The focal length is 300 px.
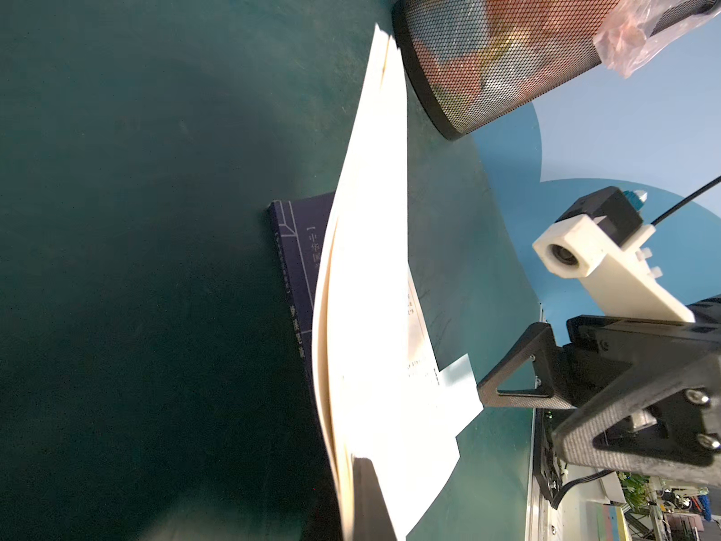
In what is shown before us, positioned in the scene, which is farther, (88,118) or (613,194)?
(613,194)

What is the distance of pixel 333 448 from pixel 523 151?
61.8 cm

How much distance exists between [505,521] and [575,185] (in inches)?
20.35

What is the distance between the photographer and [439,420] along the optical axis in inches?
9.15

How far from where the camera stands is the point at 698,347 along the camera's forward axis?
14.4 cm

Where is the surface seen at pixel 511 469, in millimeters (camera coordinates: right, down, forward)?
(165, 205, 329)

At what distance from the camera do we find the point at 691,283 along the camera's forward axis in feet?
1.866

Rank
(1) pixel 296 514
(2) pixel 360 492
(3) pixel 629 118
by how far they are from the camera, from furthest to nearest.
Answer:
(3) pixel 629 118
(1) pixel 296 514
(2) pixel 360 492

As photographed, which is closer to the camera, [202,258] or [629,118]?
[202,258]

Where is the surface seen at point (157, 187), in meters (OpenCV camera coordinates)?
(-0.080, -0.031, 0.119)

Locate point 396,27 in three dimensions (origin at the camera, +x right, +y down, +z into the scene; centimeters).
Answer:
(4.1, -26.2, 35.7)

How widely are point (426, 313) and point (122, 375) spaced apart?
0.215 meters

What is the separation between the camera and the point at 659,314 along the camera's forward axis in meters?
0.182

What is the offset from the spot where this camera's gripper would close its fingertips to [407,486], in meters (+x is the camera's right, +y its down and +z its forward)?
(0.030, 0.070, 0.088)

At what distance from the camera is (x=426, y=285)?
27.5 centimetres

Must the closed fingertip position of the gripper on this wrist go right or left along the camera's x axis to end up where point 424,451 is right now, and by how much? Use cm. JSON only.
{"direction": "right", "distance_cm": 4.5}

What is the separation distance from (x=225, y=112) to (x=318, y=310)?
0.119 meters

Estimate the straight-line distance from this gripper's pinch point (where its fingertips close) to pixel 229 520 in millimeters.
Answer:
61

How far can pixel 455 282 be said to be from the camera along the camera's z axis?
328 millimetres

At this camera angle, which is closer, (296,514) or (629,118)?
(296,514)

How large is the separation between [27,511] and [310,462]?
0.313ft

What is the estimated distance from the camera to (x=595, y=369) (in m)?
0.213

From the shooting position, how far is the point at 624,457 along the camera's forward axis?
6.02 inches

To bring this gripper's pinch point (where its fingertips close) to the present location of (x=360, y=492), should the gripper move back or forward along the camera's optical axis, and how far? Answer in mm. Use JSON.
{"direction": "back", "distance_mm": 18}

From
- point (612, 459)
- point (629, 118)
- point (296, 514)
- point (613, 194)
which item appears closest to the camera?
point (296, 514)

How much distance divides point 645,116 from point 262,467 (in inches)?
26.67

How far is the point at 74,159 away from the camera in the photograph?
0.330 feet
